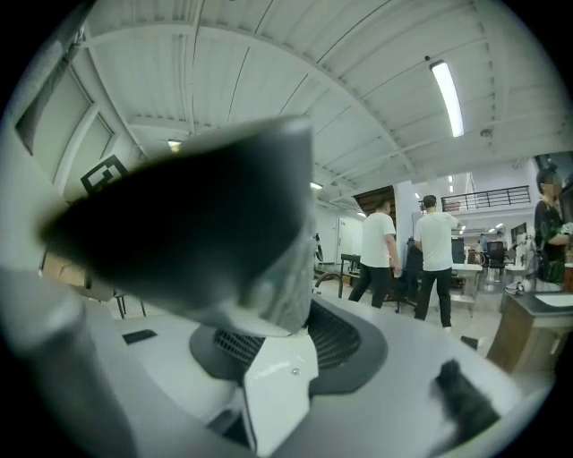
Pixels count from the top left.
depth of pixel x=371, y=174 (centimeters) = 316
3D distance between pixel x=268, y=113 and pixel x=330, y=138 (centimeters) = 117
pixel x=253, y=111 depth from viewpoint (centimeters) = 165
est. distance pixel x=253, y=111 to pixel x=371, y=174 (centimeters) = 313
